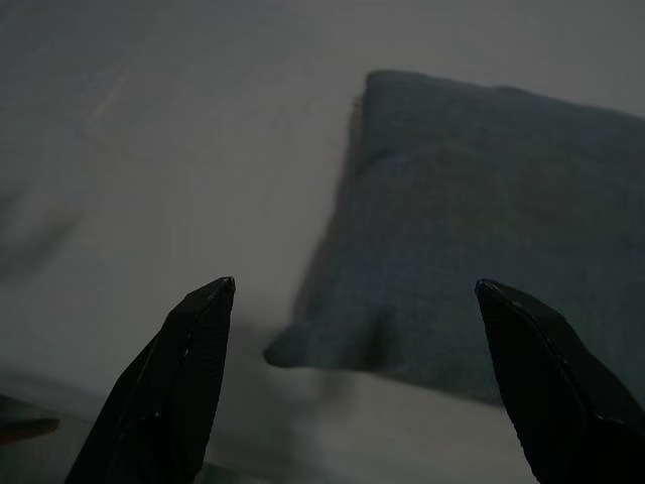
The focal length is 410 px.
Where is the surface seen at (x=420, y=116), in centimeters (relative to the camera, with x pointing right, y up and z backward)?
(6.8, 8.2, -27.5)

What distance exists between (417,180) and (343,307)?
0.280ft

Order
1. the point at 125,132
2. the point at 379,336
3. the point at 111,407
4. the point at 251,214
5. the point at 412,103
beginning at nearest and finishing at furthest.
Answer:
the point at 111,407 → the point at 379,336 → the point at 412,103 → the point at 251,214 → the point at 125,132

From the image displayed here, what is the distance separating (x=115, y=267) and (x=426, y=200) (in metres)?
0.260

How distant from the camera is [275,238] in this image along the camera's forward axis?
0.348m

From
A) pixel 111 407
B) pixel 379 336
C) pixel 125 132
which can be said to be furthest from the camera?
pixel 125 132

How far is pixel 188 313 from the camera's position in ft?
0.290

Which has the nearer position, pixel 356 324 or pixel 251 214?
pixel 356 324

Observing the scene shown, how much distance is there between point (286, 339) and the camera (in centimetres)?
21.5

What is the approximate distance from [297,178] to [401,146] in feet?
0.482

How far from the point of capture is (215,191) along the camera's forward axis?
0.381 m

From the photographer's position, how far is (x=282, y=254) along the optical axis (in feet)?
1.113

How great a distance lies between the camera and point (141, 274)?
33.6 cm

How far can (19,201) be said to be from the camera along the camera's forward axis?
0.395 metres

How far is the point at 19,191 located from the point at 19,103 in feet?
0.502

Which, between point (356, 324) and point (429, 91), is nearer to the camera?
point (356, 324)

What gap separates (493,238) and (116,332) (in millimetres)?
273

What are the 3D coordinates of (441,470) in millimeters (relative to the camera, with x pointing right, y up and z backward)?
(76, -144, -254)

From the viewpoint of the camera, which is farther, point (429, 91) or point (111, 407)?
point (429, 91)

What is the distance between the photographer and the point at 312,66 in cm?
48.5

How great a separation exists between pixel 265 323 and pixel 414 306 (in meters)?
0.142

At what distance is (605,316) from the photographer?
19.5 centimetres

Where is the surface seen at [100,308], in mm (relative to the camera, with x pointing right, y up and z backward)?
(-172, -55, -322)
